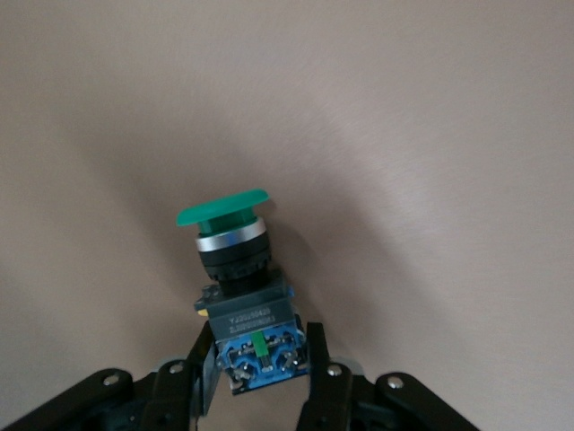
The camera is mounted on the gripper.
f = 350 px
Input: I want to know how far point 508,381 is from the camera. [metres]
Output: Roughly 0.169 m
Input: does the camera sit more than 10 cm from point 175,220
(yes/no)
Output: Yes
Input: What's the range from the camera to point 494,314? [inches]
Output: Roughly 6.6 in
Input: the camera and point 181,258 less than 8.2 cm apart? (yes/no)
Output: No
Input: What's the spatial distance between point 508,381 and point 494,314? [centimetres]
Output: Roughly 3.4 cm
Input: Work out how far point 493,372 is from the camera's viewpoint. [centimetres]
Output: Roughly 16.9 cm
